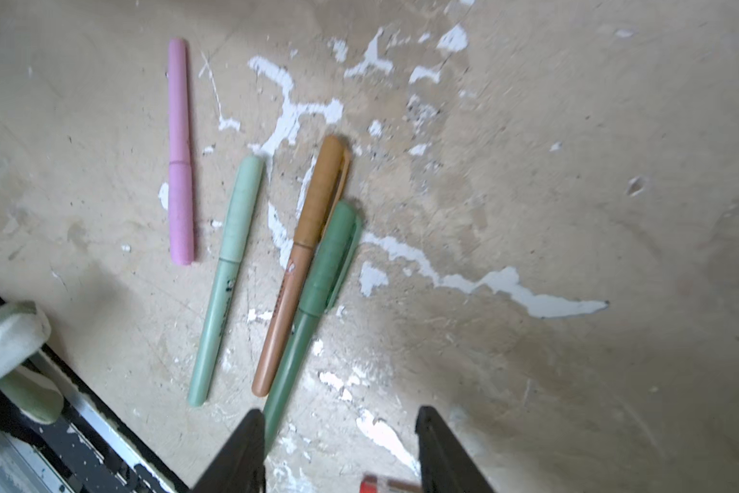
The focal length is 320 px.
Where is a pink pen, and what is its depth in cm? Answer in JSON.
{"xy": [181, 152], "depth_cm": 19.8}
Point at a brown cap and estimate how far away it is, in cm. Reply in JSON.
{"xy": [325, 190], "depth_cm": 17.3}
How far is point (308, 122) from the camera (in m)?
0.190
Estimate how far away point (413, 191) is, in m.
0.172
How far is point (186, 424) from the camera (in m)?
0.192
